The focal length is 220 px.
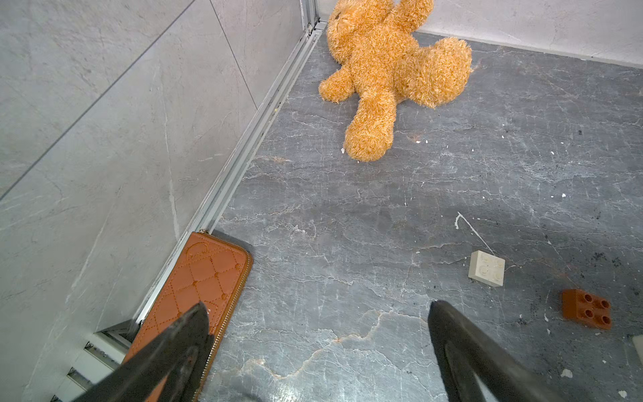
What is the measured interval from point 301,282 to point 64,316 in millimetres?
289

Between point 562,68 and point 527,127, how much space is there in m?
0.162

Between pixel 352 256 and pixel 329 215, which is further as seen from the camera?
pixel 329 215

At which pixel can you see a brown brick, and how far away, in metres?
(587, 310), 0.253 metres

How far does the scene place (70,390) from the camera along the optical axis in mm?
290

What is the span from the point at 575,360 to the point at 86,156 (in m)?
0.585

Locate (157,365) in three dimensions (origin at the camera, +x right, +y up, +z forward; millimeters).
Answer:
(-49, -49, 67)

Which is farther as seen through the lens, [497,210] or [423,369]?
[497,210]

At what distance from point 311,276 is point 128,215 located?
263mm

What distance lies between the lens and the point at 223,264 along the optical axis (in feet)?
0.997

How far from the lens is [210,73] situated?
14.23 inches

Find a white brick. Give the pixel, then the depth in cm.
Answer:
[486, 268], 28.2 cm

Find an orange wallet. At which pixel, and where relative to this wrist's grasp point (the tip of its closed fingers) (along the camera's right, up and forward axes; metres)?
[194,288], offset (-0.166, -0.067, 0.198)

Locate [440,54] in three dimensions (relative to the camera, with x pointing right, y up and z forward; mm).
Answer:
(139, 149, 260)

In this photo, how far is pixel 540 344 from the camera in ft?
0.864

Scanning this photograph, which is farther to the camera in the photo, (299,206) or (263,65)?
(263,65)

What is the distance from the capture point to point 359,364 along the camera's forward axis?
0.889 feet

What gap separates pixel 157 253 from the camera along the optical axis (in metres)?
0.373

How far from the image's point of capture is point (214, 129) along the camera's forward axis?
16.00 inches

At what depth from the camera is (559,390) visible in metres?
0.247
